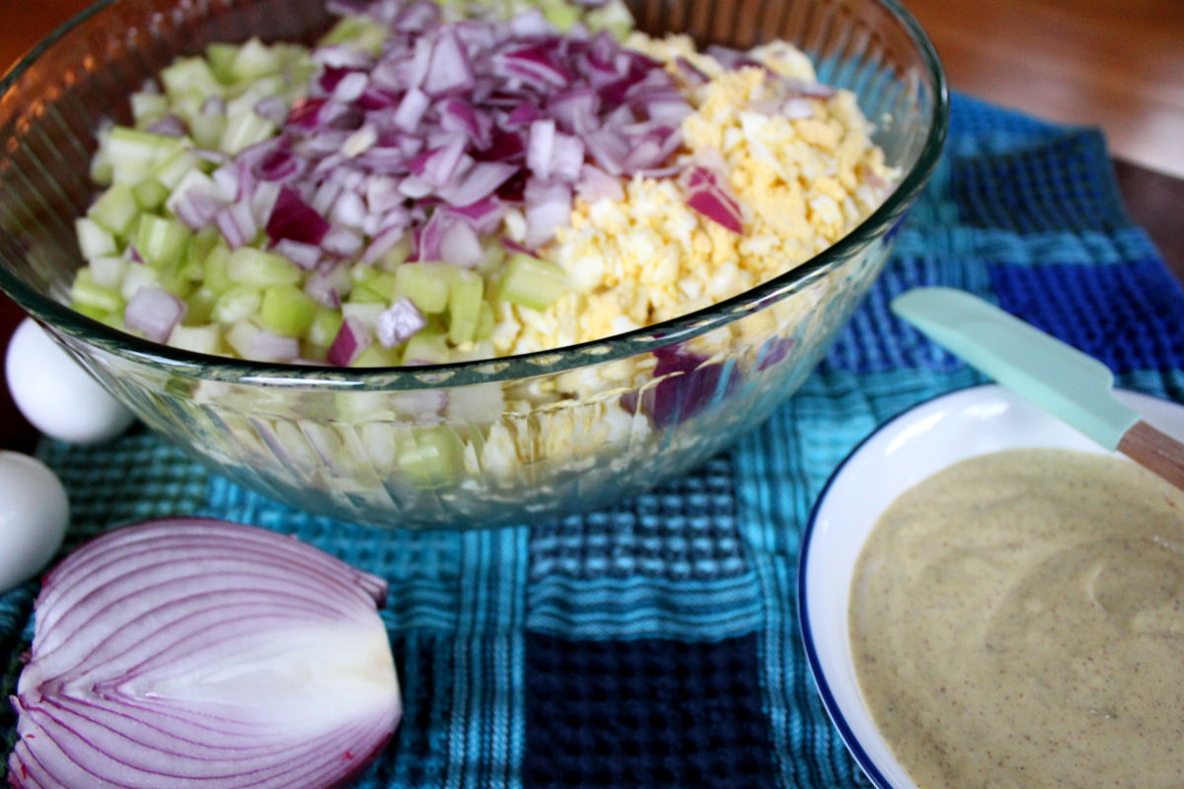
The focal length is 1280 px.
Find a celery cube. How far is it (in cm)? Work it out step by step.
Position in the image: (464, 307)
Opposite edges: (458, 344), (469, 271)
Size in pixels = √((469 - 458)² + (344 - 271)²) = 74 px
True size ≈ 1.8 cm
Distance from the camera = focal length · true size / size in pixels = 1280 · 1.8 / 74 = 31.1 cm
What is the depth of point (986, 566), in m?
0.30
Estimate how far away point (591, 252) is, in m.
0.32
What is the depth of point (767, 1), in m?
0.42
